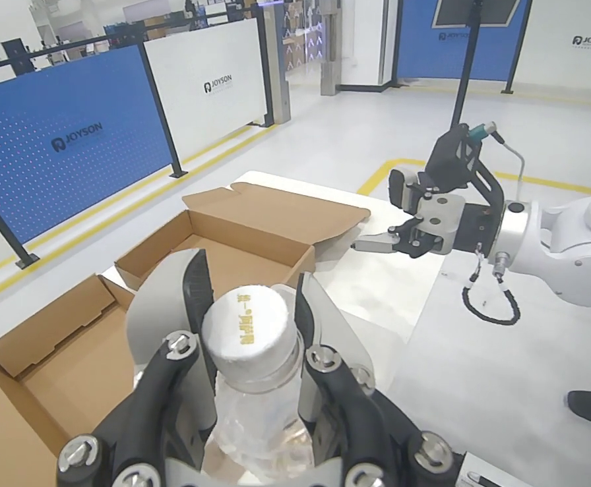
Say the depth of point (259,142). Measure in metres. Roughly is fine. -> 3.3 m
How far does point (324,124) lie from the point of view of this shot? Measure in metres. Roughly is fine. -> 3.6 m
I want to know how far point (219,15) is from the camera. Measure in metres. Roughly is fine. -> 3.0 m
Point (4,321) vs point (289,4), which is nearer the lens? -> point (4,321)
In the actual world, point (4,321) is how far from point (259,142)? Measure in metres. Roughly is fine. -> 2.7 m
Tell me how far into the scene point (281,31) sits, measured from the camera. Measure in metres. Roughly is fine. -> 3.2 m
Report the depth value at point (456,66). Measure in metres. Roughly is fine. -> 4.2 m
